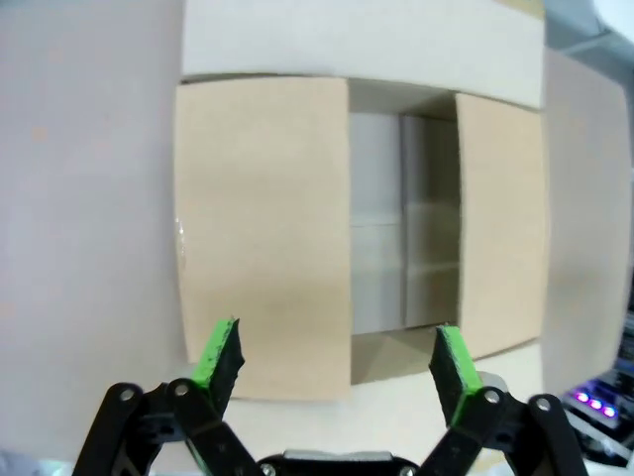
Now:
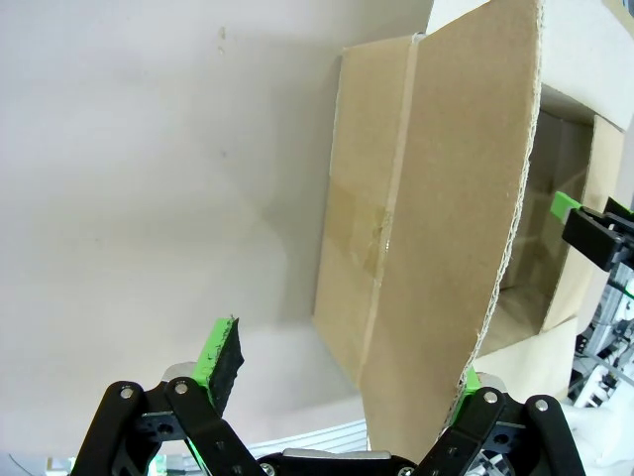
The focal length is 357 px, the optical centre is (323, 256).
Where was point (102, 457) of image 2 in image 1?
on the gripper
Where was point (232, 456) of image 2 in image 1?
on the gripper
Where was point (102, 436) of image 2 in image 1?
on the gripper
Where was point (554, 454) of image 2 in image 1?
on the gripper
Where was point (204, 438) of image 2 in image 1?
on the gripper
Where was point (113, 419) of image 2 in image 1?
on the gripper
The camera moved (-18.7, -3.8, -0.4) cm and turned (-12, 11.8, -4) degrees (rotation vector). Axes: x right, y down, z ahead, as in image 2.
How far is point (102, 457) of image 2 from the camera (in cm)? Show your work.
Match in image 1: it moves with the camera, so can't triangulate
Depth: about 6.3 cm
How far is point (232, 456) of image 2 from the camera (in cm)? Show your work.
Match in image 1: it moves with the camera, so can't triangulate
Depth: about 6.9 cm
